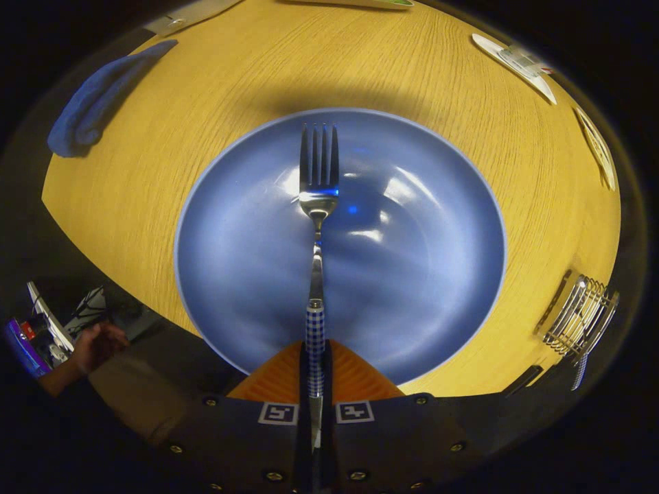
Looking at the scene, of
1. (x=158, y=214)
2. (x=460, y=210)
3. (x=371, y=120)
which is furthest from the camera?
(x=158, y=214)

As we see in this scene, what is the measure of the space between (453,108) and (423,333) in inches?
8.14

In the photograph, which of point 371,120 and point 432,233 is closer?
point 371,120

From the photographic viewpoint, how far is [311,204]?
121 millimetres

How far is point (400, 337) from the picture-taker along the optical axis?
0.156 meters

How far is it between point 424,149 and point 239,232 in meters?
0.132

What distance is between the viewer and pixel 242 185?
0.129 m

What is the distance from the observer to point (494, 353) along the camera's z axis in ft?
0.581

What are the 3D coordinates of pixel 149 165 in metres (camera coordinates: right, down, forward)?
(-0.161, -0.088, 0.142)

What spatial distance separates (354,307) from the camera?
15.4cm

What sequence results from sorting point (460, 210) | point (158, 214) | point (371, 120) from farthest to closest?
point (158, 214) → point (460, 210) → point (371, 120)

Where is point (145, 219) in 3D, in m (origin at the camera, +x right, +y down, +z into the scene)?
(-0.169, -0.031, 0.155)

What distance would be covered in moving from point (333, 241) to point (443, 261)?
0.255 feet

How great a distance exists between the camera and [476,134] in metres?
0.129

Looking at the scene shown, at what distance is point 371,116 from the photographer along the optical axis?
0.103 meters

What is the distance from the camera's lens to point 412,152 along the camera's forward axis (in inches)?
4.65

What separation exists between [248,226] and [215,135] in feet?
0.291

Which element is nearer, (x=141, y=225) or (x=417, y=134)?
(x=417, y=134)

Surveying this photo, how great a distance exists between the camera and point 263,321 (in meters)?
0.154

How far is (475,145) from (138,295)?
0.361m

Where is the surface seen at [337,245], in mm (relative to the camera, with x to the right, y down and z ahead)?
(5, -1, 144)

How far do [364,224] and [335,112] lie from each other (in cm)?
8.0
